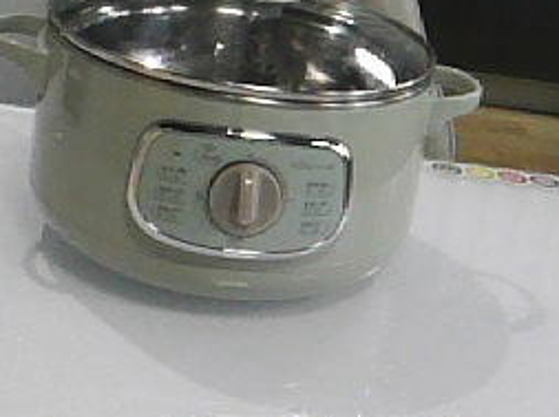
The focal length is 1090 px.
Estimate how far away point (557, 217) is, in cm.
85.2
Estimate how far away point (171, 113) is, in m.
0.573
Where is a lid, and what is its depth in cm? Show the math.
Pixel: (317, 49)
Edges: (52, 20), (432, 62)
Apparent size = sqrt((432 - 52)^2 + (62 - 20)^2) = 382 px
Actual size ≈ 22.7 cm
Distance from the camera = focal length * actual size / apparent size = 1090 * 22.7 / 382 = 64.8 cm
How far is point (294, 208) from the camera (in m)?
0.589
